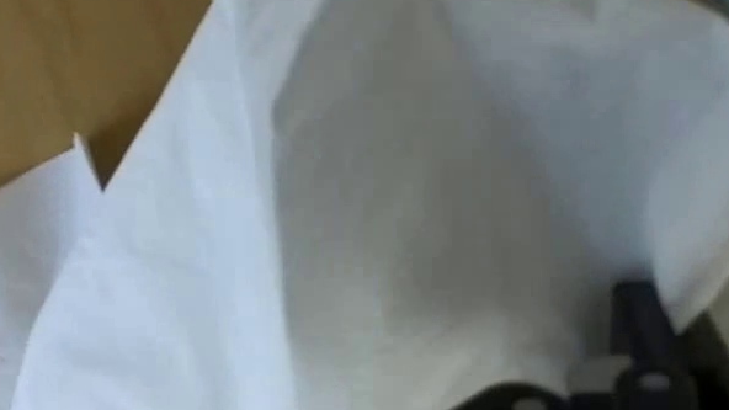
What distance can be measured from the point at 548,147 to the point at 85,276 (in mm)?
124

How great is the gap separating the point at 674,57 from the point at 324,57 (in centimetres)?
6.0

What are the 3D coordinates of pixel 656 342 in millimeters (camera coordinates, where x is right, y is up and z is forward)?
(46, -22, 136)

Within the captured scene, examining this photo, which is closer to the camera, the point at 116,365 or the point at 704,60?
the point at 704,60

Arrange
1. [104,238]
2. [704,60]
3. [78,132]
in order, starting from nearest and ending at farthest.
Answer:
1. [704,60]
2. [104,238]
3. [78,132]

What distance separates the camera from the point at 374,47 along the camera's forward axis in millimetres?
160

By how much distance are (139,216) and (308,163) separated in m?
0.065

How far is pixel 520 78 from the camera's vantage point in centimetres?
15.9

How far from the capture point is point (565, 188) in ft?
0.532

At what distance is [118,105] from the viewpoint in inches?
9.70

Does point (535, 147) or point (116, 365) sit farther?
point (116, 365)

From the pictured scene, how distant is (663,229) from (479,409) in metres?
0.057

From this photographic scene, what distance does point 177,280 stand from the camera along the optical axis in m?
0.211

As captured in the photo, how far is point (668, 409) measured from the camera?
11.5 cm

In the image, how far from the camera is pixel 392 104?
0.162 m

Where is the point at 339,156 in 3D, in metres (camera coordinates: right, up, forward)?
(-0.004, 0.009, 0.164)

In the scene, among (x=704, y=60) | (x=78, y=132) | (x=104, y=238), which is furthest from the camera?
(x=78, y=132)

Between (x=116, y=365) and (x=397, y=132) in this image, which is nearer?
(x=397, y=132)

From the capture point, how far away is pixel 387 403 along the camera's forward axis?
0.567 feet

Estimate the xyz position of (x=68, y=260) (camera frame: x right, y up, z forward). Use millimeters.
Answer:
(-71, -14, 233)

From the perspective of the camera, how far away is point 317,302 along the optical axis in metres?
0.170

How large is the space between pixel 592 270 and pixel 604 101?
3.1cm
